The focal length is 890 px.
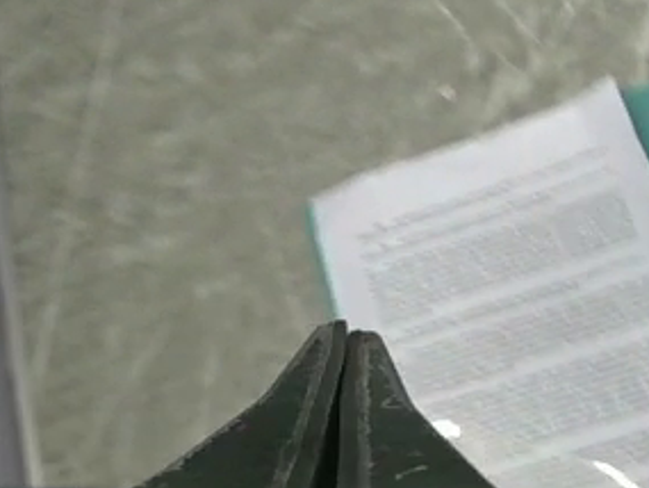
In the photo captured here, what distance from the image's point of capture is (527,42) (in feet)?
1.859

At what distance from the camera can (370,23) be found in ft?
1.989

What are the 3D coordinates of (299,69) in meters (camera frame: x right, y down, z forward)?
(-0.016, -0.119, 0.613)

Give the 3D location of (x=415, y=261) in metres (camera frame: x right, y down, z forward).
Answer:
(0.056, 0.010, 0.544)

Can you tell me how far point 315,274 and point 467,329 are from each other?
104 millimetres

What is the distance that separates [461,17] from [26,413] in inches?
15.33

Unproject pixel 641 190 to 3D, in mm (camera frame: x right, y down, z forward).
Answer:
(186, -31, 511)

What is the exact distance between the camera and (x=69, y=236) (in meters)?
0.631

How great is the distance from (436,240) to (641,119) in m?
0.144

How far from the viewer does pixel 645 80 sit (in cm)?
53.5

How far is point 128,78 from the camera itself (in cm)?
65.5

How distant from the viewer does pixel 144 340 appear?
1.934ft

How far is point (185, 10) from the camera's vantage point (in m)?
0.658

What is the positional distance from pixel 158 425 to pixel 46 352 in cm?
10.0

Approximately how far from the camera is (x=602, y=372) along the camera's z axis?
0.492 meters

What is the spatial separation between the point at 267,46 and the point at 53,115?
0.169m

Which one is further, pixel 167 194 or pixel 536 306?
pixel 167 194

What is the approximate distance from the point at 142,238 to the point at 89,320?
0.211ft

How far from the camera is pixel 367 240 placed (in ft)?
1.831
